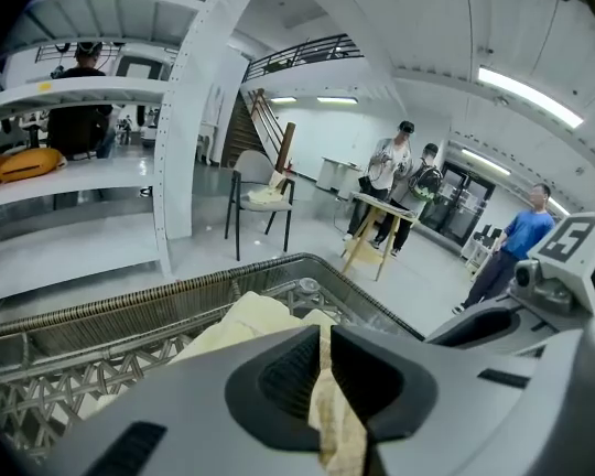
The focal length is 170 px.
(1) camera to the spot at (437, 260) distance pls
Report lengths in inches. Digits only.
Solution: 101.3
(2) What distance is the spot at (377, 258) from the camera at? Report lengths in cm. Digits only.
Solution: 138.8
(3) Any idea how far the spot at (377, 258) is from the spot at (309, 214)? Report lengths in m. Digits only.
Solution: 1.460
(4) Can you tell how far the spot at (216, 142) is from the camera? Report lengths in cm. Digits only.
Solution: 289.7
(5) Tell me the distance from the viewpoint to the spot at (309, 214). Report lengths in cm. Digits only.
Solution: 262.4
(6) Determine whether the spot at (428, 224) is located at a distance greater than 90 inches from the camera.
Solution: yep
